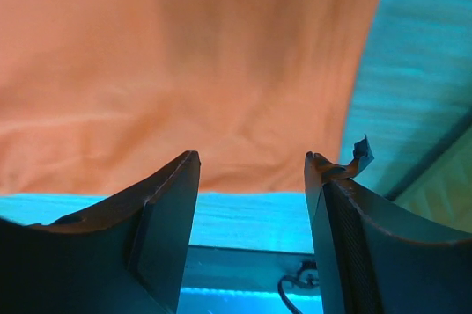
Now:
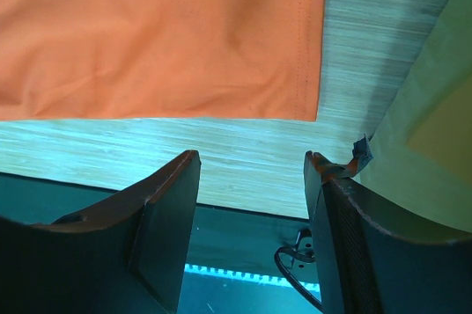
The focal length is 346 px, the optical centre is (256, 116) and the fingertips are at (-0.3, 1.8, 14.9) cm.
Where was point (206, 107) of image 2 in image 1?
[213, 184]
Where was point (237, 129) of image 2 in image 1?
[245, 197]
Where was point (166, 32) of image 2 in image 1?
[167, 123]
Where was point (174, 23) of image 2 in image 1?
[176, 115]
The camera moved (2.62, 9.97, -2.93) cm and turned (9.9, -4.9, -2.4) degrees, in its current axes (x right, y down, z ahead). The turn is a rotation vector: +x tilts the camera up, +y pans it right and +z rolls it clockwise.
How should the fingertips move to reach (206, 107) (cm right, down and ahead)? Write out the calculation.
Match in image 1: (213, 184)
Lens distortion: small
Corrected for the turn = (213, 184) rotated by (-9.9, 4.9, 2.4) degrees = (237, 247)
Parallax in y = 247 - 107 = 140 px
Pixels from centre = 247 - 116 = 131 px
Depth = (focal length * move down - pixels from centre * move ahead) / parallax = (346 * 9.97 - 131 * (-2.93)) / 140 = (3449.62 - (-383.83)) / 140 = 3833.45 / 140 = 27.4 cm
Right of the camera = (x - centre x) * depth / focal length = (206 - 256) * 27.4 / 346 = -4.0 cm
Down from the camera = (y - centre y) * depth / focal length = (107 - 116) * 27.4 / 346 = -0.7 cm
Offset = (right, down, depth) - fingertips = (-4.0, -0.7, 27.4) - (-0.3, 1.8, 14.9) = (-3.7, -2.5, 12.5) cm
Would the fingertips close on that exact spot? no
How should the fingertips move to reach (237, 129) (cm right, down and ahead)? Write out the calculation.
Match in image 1: (245, 197)
Lens distortion: small
Corrected for the turn = (245, 197) rotated by (-9.9, 4.9, 2.4) degrees = (270, 264)
Parallax in y = 264 - 129 = 135 px
Pixels from centre = 264 - 116 = 148 px
Depth = (focal length * move down - pixels from centre * move ahead) / parallax = (346 * 9.97 - 148 * (-2.93)) / 135 = (3449.62 - (-433.64)) / 135 = 3883.26 / 135 = 28.8 cm
Right of the camera = (x - centre x) * depth / focal length = (237 - 256) * 28.8 / 346 = -1.6 cm
Down from the camera = (y - centre y) * depth / focal length = (129 - 116) * 28.8 / 346 = 1.1 cm
Offset = (right, down, depth) - fingertips = (-1.6, 1.1, 28.8) - (-0.3, 1.8, 14.9) = (-1.3, -0.7, 13.9) cm
Would the fingertips close on that exact spot? no
